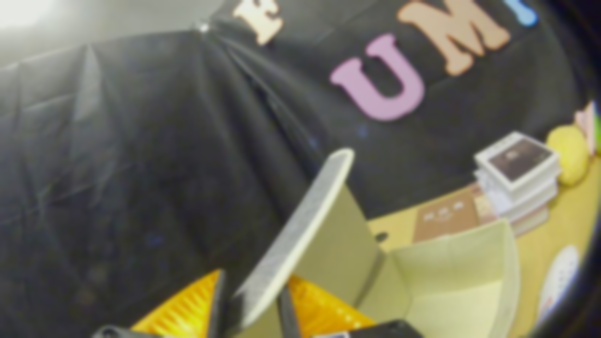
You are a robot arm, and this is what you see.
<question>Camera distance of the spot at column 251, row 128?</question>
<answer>102.4 cm</answer>
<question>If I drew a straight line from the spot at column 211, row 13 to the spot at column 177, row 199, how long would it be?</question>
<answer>139.0 cm</answer>
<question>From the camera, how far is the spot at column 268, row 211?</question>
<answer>89.4 cm</answer>
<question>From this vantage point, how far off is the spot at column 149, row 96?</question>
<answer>72.5 cm</answer>
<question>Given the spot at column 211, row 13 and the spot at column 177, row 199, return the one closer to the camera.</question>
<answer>the spot at column 177, row 199</answer>
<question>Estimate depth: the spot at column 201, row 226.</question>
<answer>68.2 cm</answer>
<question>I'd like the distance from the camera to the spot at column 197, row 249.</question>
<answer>63.7 cm</answer>
